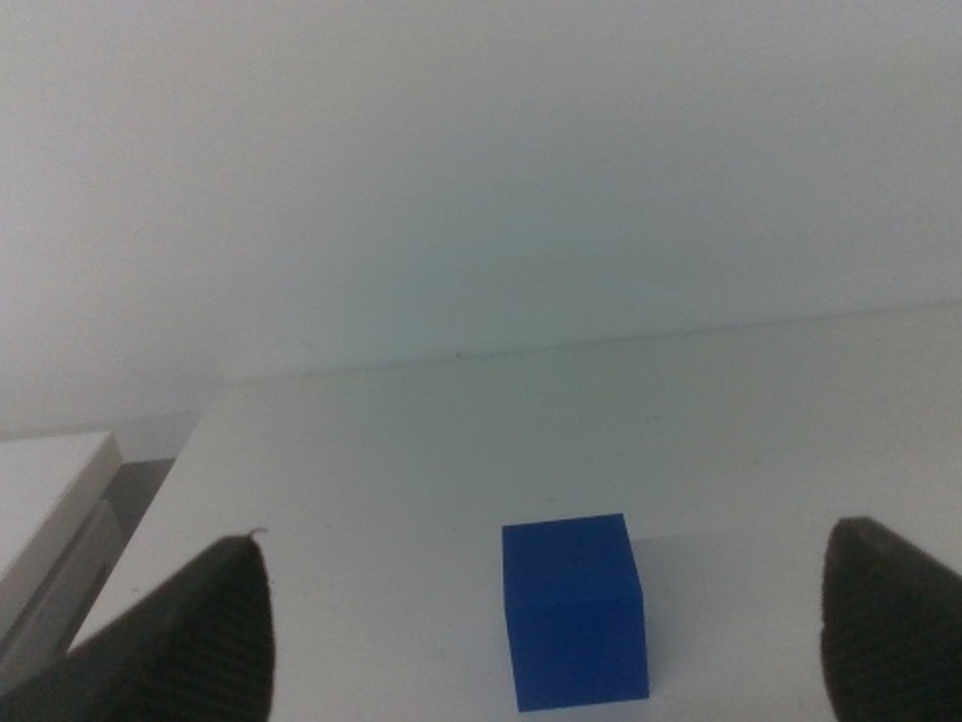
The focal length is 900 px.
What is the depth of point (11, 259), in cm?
61.3
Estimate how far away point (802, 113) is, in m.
0.586
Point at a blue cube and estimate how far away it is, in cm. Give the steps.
Location: (572, 588)
Edge pixels: (508, 619), (641, 605)
Span in the image = sqrt((641 - 508)^2 + (619 - 605)^2) = 134 px
Actual span ≈ 4.7 cm
Distance = focal length * actual span / span in the image = 900 * 4.7 / 134 = 31.6 cm
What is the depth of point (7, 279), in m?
0.620
